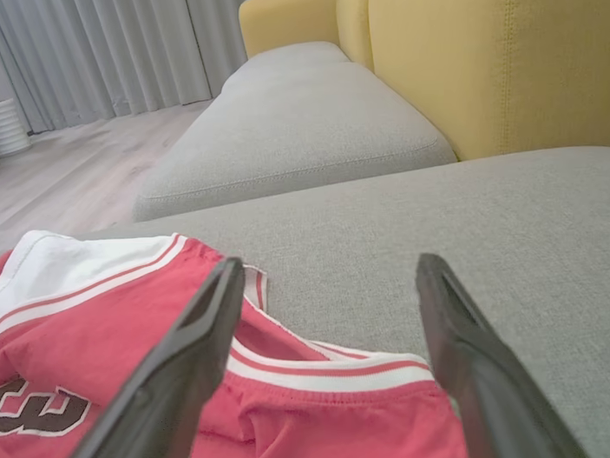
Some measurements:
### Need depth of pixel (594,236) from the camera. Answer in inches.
Depth: 11.9 in.

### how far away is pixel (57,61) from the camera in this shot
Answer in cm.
Approximately 369.0 cm.

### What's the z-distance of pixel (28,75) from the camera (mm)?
It's roughly 3739 mm from the lens.

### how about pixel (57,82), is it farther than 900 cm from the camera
nope

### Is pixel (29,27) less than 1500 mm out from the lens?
nope

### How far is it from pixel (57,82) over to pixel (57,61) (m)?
Straight line: 0.179 m.

